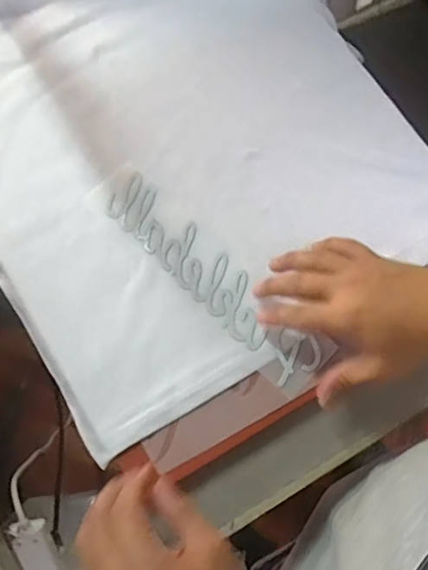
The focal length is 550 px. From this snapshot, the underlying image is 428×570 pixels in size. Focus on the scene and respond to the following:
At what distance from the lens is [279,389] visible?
0.460m

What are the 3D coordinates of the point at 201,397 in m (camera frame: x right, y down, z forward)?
(-0.010, 0.097, 0.462)

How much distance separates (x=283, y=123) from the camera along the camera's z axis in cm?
56.0

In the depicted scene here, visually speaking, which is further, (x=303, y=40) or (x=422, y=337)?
(x=303, y=40)

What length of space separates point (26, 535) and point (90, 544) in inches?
12.98

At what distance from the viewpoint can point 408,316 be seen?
38.3 cm

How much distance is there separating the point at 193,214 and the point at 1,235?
17.2cm

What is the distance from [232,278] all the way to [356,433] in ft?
0.583

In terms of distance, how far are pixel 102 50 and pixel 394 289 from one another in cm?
39.0

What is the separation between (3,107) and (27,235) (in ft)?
0.470

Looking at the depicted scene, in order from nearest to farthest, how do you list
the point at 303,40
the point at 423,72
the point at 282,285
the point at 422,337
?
the point at 422,337 < the point at 282,285 < the point at 303,40 < the point at 423,72

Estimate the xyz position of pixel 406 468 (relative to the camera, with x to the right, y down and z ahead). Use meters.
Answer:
(0.144, 0.138, 0.391)

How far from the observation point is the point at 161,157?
552 millimetres

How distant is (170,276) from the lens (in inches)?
19.85

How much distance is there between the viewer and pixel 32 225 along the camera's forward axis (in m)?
0.518

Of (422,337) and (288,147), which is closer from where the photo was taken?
(422,337)

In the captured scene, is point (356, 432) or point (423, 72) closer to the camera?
point (356, 432)

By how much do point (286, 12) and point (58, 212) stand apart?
12.19 inches

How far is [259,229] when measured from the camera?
20.71 inches

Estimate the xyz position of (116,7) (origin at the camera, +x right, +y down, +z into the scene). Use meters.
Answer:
(-0.097, -0.280, 0.609)

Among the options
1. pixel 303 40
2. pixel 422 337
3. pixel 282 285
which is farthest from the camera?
pixel 303 40

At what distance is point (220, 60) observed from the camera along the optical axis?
0.575 m

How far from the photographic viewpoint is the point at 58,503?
2.966 feet
